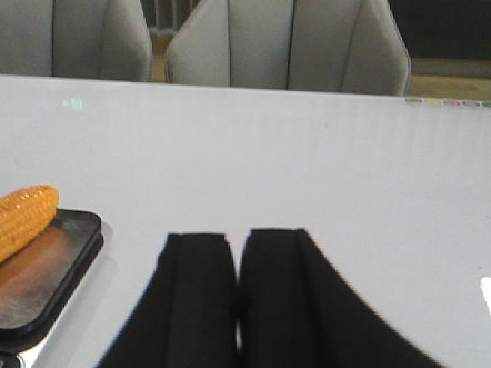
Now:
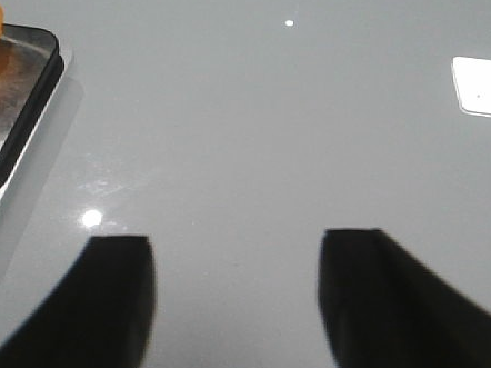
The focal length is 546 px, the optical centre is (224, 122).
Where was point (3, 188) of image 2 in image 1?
[43, 343]
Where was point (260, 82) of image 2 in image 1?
hidden
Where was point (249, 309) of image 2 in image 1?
out of view
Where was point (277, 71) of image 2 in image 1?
hidden
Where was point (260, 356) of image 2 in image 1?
out of view
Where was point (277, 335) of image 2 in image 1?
out of view
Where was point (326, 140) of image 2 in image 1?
hidden
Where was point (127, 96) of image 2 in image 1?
hidden
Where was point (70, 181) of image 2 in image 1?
[101, 344]
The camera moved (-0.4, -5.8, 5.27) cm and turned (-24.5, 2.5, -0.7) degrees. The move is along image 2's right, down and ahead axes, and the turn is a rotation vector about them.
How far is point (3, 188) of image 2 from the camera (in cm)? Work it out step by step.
In image 1: (43, 343)
Lens distortion: small
Corrected for the turn = (43, 343) rotated by (24.5, -2.5, 0.7) degrees = (29, 98)
Disparity in y = 98 - 188 = -90 px
Pixels from centre = 98 - 122 = -24 px
Depth = (focal length × move down - pixels from centre × move ahead) / disparity = (546 × (-5.8) - (-24) × 5.27) / (-90) = (-3166.8 - (-126.48)) / (-90) = -3040.32 / (-90) = 33.8 cm
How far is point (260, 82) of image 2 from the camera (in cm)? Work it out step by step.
In image 1: hidden, so can't triangulate
Estimated depth ≈ 43.7 cm
